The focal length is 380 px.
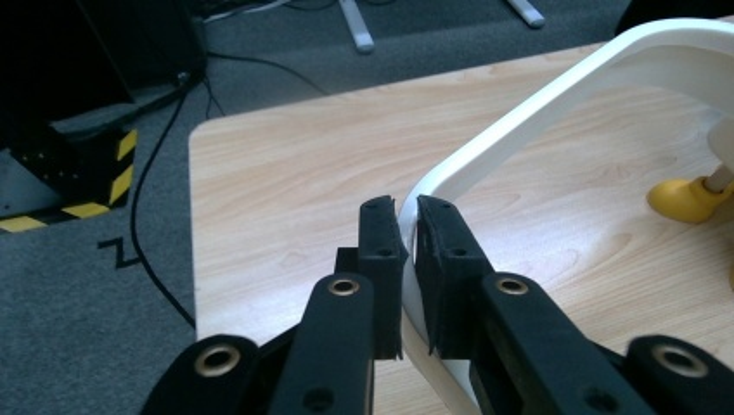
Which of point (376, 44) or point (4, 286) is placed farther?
point (376, 44)

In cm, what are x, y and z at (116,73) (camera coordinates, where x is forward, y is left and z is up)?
(107.2, 72.2, 38.9)

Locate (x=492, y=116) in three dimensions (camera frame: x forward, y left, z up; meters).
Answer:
(0.382, -0.127, 0.094)

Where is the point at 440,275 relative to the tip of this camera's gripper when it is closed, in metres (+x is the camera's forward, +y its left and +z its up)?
(-0.034, -0.006, -0.007)

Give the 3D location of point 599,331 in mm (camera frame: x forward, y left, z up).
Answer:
(264, -164, -87)

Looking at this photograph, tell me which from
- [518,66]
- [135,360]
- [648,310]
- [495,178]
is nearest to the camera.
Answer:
[648,310]

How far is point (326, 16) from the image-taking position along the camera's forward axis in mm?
1632

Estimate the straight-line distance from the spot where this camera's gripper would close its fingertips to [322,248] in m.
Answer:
0.195

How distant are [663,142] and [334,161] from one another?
31.8cm

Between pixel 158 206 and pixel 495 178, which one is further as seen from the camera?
pixel 158 206

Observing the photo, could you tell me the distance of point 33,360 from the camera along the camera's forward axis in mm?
831

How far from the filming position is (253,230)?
31.0cm

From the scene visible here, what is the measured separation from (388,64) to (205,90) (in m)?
0.684

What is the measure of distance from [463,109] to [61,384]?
0.991 meters

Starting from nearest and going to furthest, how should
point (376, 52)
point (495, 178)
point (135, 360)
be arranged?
point (495, 178)
point (135, 360)
point (376, 52)

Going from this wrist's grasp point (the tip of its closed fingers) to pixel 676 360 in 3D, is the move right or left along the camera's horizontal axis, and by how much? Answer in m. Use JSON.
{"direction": "right", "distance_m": 0.036}

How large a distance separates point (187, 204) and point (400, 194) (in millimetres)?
914

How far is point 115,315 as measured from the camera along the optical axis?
887mm

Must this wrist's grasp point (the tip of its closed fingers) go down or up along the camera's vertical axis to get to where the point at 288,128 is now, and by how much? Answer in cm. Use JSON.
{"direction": "up", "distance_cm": 8.7}

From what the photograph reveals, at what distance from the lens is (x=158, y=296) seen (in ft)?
2.991

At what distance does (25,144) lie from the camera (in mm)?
969

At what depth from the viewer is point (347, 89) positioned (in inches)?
53.63

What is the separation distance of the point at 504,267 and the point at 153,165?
116.6 centimetres

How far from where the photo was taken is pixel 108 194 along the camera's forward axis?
1.061m

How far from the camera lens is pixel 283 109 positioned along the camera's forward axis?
388mm

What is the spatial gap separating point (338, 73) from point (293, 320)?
128.5 centimetres

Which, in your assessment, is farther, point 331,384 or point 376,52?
point 376,52
